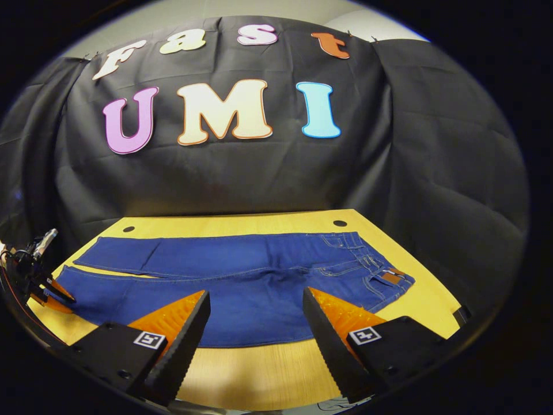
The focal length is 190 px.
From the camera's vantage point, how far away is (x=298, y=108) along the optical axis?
68.0 cm

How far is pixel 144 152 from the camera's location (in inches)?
22.80

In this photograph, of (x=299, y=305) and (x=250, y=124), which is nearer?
(x=299, y=305)

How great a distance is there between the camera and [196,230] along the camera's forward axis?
2.017ft

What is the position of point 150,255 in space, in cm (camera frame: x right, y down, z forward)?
(-35.7, 15.5, 42.7)

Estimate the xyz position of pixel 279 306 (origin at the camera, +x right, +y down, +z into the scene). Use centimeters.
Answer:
(1.1, 20.7, 29.8)

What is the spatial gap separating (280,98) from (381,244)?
2.409ft

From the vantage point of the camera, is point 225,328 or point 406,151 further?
point 406,151

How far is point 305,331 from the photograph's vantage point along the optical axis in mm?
241

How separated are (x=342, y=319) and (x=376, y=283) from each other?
347 millimetres

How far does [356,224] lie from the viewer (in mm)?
701

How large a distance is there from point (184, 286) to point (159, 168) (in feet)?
1.798

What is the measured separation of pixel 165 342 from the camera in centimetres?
5.5

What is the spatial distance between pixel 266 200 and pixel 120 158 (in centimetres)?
68.4

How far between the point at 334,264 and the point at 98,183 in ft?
3.348

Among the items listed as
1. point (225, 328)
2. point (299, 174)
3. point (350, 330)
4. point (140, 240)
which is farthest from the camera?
point (299, 174)

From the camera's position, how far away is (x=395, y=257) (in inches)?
18.19

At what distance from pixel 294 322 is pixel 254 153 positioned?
2.124 ft

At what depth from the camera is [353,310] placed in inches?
4.07

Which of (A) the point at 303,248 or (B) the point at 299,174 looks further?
(B) the point at 299,174

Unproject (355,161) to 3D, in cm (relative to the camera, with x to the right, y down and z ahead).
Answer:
(38.2, -24.8, 81.1)

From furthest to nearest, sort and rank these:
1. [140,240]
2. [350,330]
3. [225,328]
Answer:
[140,240] → [225,328] → [350,330]

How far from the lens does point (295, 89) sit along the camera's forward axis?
65.2 centimetres
